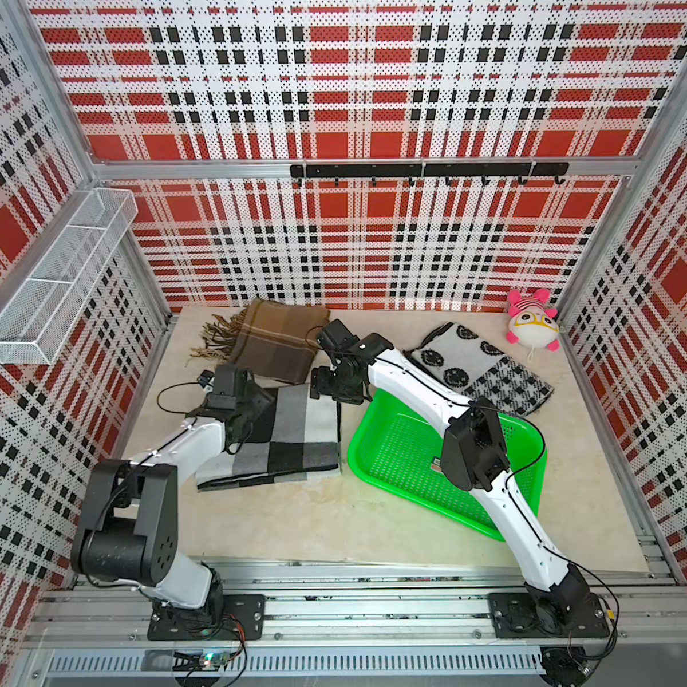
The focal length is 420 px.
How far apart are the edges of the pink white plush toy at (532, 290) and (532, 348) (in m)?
0.20
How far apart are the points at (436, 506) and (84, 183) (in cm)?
99.0
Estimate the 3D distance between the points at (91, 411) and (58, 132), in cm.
57.8
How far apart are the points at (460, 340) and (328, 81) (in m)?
0.67
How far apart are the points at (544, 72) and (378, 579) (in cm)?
102.1
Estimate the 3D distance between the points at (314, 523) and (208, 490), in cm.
23.9
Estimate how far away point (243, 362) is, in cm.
109.2
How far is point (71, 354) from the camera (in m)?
0.87
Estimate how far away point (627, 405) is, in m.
0.99
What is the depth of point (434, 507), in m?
0.79
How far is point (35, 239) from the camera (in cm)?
76.9
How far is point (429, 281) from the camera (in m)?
1.23
